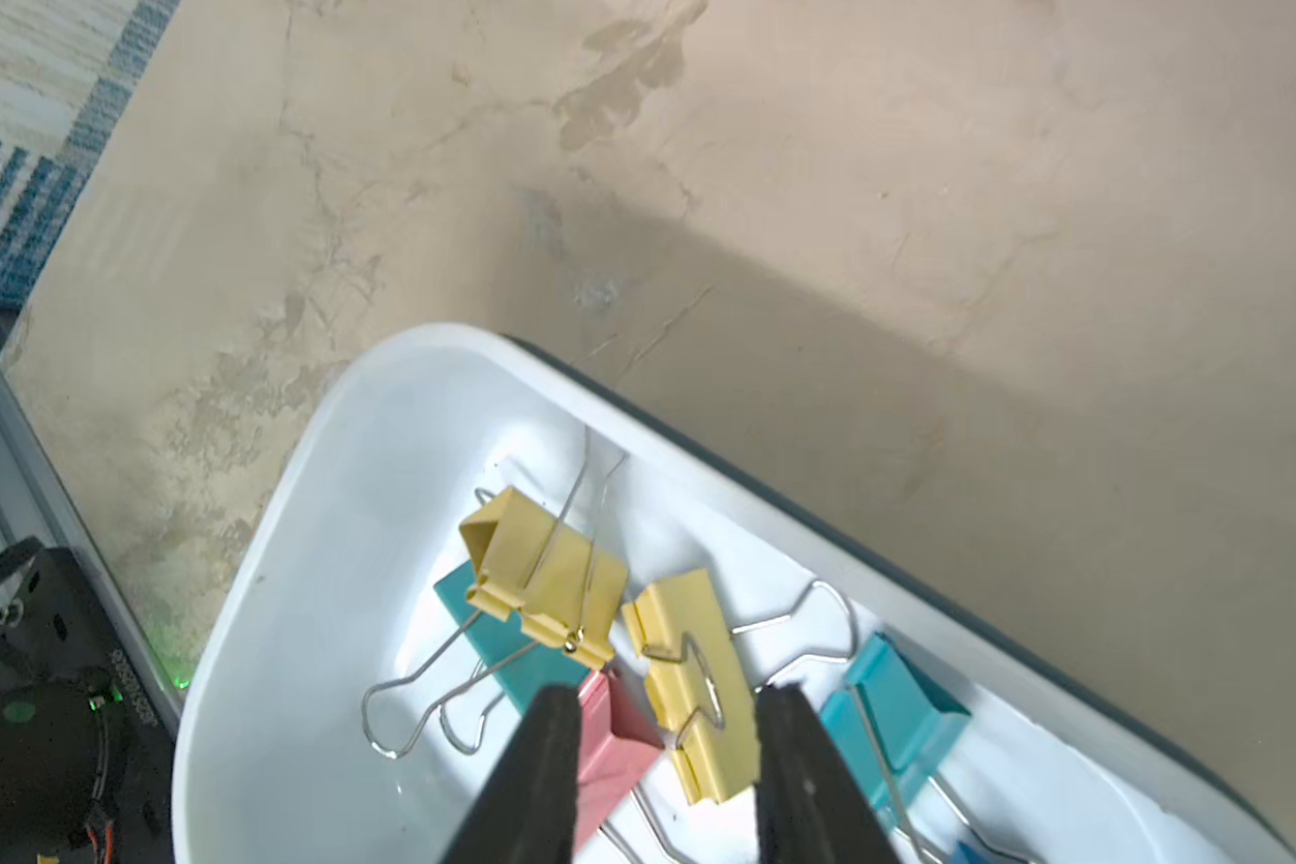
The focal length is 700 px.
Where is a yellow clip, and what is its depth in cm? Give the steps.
Position in the image: (674, 622)
Edge pixels: (652, 704), (744, 673)
Span in the image = √((744 - 652)² + (704 - 673)²) = 97 px
Real span ≈ 2.6 cm
Distance = focal length · real span / span in the image = 700 · 2.6 / 97 = 18.8 cm
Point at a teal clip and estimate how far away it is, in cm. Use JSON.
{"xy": [916, 713], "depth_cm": 16.0}
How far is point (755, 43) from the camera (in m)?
0.248
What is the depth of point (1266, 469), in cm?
16.7
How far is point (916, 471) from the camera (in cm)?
20.0
